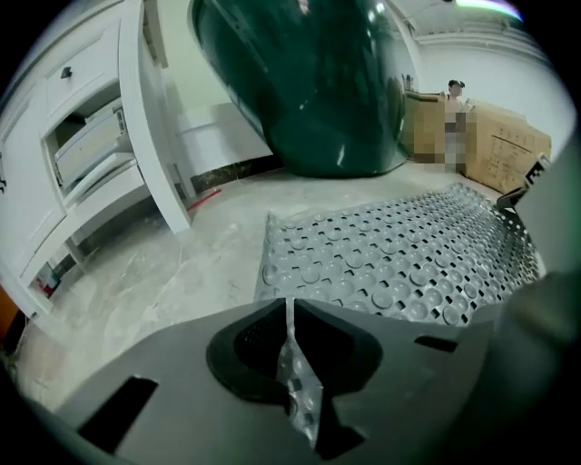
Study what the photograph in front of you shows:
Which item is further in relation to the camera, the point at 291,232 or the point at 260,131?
the point at 260,131

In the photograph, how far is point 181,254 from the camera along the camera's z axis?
234mm

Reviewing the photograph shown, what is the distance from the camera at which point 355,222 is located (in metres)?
0.226

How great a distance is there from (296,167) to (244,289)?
48.6 cm

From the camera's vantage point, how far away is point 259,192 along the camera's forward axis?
458 mm

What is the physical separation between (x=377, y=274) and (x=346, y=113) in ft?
1.337

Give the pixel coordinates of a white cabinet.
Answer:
[91,154]

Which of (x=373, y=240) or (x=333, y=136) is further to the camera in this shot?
(x=333, y=136)

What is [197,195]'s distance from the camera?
2.035 feet

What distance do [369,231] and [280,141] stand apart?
0.420 m

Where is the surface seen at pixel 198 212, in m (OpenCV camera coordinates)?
(-0.309, -0.070, 0.409)

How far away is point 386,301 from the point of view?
0.366 ft

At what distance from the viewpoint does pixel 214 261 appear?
0.206 metres

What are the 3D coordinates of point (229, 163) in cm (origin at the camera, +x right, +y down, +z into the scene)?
(-34.0, -39.2, 67.7)

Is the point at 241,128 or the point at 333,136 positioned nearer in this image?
the point at 333,136

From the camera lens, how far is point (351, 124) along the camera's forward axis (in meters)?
0.314

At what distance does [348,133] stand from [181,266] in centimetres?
52.6

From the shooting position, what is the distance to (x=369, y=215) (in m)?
0.238
